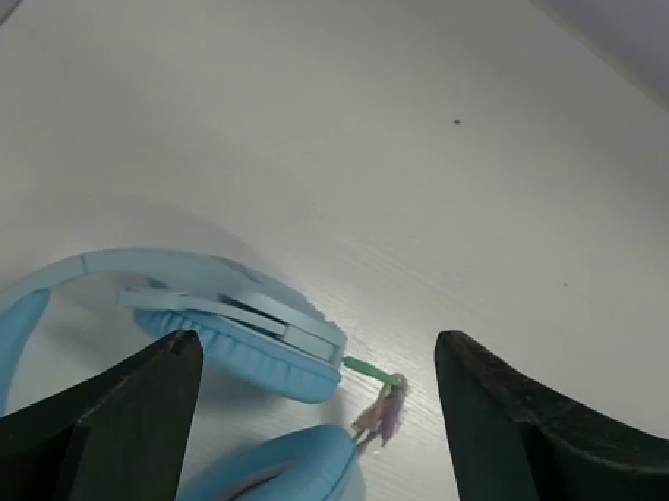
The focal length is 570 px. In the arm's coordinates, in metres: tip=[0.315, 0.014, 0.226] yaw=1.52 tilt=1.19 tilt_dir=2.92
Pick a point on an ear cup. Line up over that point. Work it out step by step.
Ear cup: at (253, 358)
Spot straight below the gripper: (184, 392)
Gap right in the image ≈ 0.017 m
Gap up in the image ≈ 0.011 m
Image right, in the arm's axes = (cos(yaw), sin(yaw)) = (cos(1.52), sin(1.52)) = (0.051, 0.999)
Image up, in the arm's axes = (-sin(yaw), cos(yaw)) = (-0.999, 0.051)
Move = gap right × image right + gap up × image up = 0.017 × (0.051, 0.999) + 0.011 × (-0.999, 0.051) = (-0.010, 0.018) m
Target = tip + move = (0.315, 0.014) + (-0.010, 0.018) = (0.305, 0.032) m
Distance to move = √((-0.010)² + 0.018²) = 0.021 m
Lined up to begin with (within 0.02 m)? 0.021 ≥ 0.02, so no
